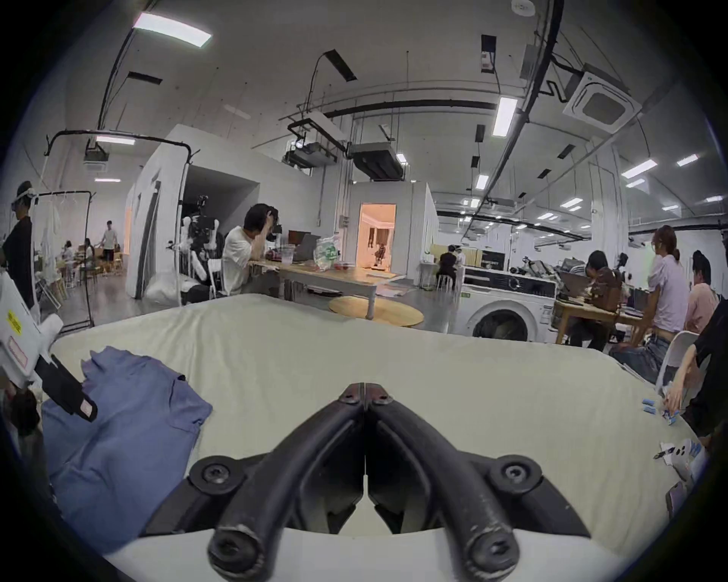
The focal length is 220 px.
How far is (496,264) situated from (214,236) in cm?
762.9

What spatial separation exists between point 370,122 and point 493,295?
6.835 m

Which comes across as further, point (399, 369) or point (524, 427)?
point (399, 369)

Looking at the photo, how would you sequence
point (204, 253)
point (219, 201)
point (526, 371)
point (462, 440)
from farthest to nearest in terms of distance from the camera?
point (219, 201) > point (204, 253) > point (526, 371) > point (462, 440)

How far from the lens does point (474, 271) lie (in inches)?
42.45

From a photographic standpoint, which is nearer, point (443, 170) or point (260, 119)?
point (260, 119)

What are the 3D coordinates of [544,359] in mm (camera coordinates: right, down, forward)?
(674, 253, 594)

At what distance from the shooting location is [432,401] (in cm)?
40.6

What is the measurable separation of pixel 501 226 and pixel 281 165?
24.304 feet

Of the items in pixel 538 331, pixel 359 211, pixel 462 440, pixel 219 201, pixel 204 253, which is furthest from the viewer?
pixel 359 211

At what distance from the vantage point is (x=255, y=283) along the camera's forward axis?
1.444 m

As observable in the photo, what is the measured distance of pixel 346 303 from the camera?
1.797 meters

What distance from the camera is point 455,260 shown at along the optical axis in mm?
5391

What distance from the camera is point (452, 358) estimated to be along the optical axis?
0.628m

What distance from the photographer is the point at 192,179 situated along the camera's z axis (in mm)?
3228

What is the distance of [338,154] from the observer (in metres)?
5.543

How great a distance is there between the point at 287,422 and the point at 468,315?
1.082 metres

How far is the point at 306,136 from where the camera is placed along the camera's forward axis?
463.3cm

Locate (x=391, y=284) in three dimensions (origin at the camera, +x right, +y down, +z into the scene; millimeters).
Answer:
(731, -175, 5765)

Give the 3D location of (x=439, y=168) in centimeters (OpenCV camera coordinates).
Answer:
(291.2, -474.9, 715.8)

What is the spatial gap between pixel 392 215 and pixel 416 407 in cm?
658.5

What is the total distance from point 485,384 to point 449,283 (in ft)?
18.442

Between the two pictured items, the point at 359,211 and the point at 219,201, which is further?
the point at 359,211
